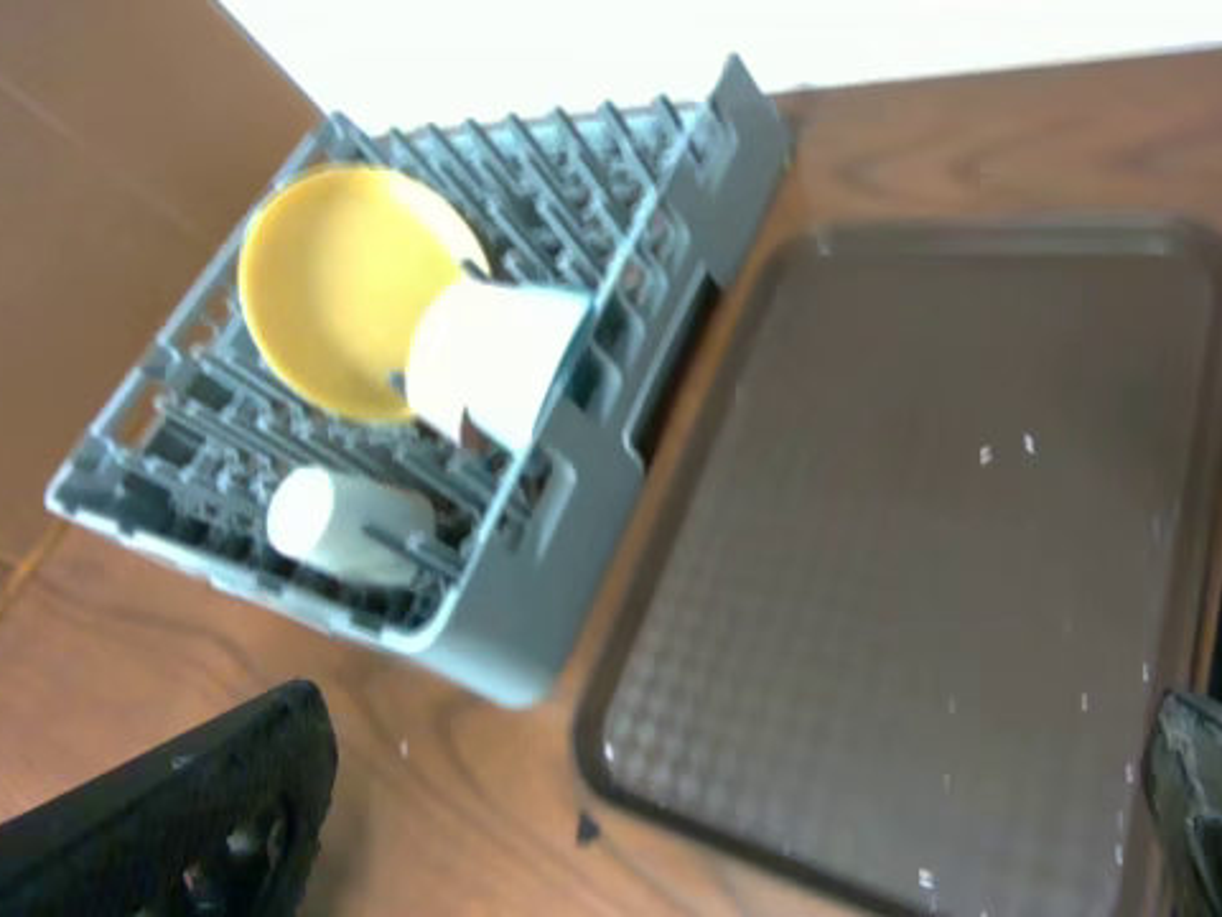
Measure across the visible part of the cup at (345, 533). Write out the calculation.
Physical size ≈ 6.5 cm
Opposite edges: (334, 574), (363, 476)
Size in pixels = √((363 − 334)² + (574 − 476)²) = 102 px
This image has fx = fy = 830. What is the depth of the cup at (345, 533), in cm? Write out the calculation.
Distance from the camera = focal length × physical size ÷ size in pixels = 830 × 6.5 ÷ 102 = 52.9 cm
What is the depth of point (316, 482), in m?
0.521
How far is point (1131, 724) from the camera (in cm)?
36.6
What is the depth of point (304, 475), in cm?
53.0
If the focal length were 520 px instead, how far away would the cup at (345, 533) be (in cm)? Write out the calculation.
Distance from the camera = focal length × physical size ÷ size in pixels = 520 × 6.5 ÷ 102 = 33.1 cm
